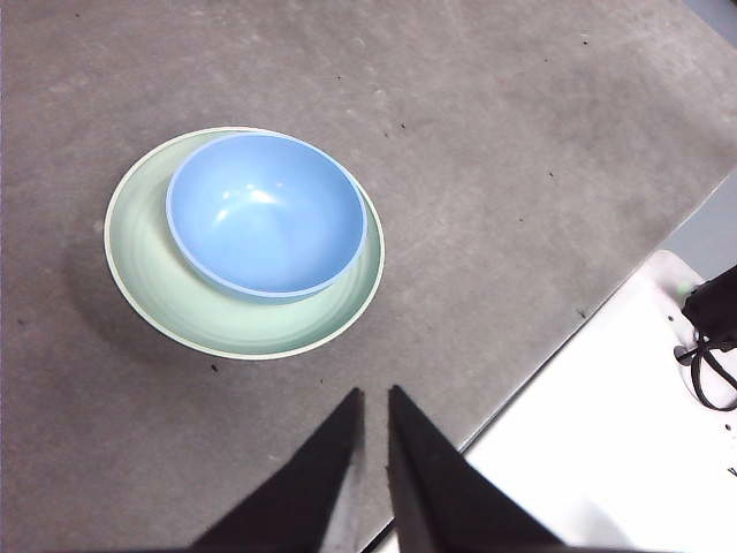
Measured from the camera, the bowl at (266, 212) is 42cm away.
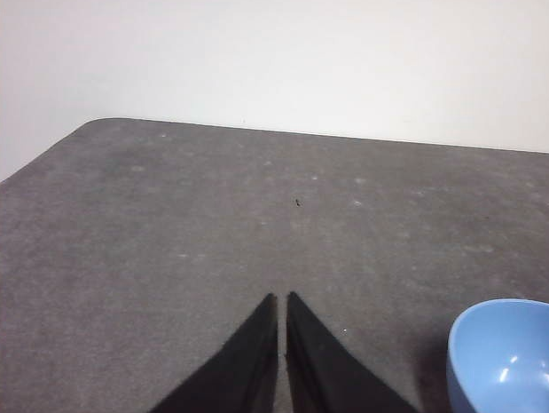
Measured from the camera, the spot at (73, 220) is 41cm away.
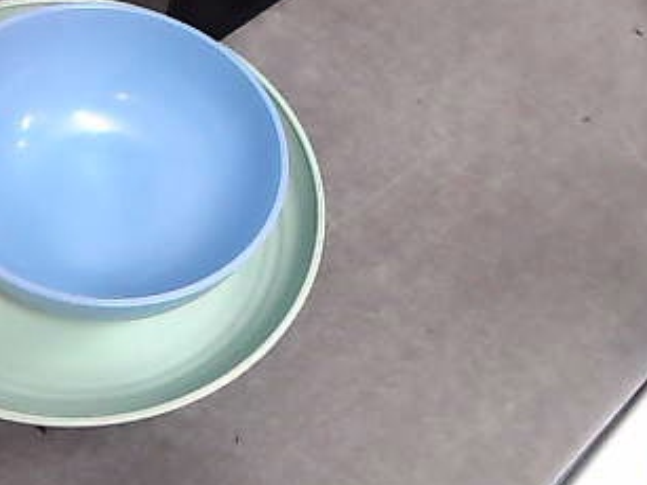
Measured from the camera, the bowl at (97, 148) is 40cm away.
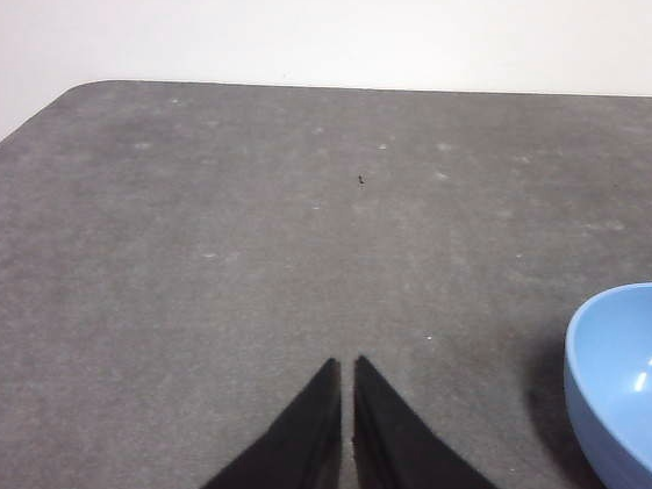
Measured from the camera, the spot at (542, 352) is 30cm away.
